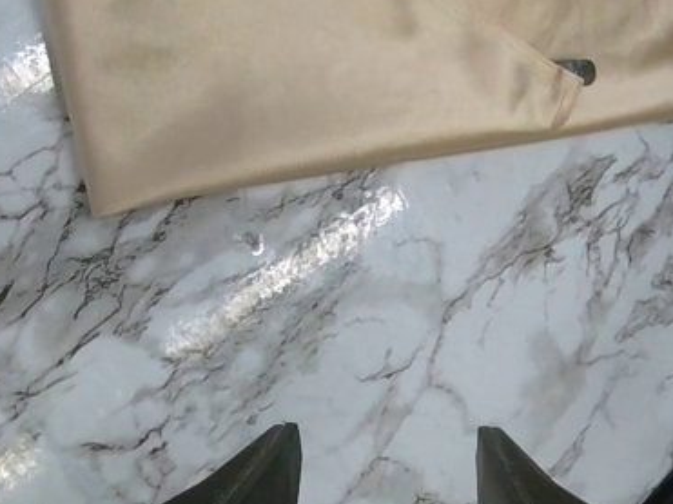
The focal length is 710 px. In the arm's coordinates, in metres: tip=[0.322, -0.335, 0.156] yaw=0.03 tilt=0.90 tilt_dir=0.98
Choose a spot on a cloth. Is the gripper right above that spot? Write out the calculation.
Cloth: at (236, 48)
Spot straight below the gripper: (179, 350)
Offset right in the image ≈ 0.026 m
Offset up in the image ≈ 0.106 m
Image right, in the arm's axes = (cos(yaw), sin(yaw)) = (cos(0.03), sin(0.03)) = (1.000, 0.030)
Image up, in the arm's axes = (-sin(yaw), cos(yaw)) = (-0.030, 1.000)
Move = offset right × image right + offset up × image up = 0.026 × (1.000, 0.030) + 0.106 × (-0.030, 1.000) = (0.023, 0.107) m
Goal = tip + move = (0.322, -0.335) + (0.023, 0.107) = (0.345, -0.228) m
Length of the move = √(0.023² + 0.107²) = 0.109 m
Lined up (within 0.02 m)? 0.109 ≥ 0.02, so no
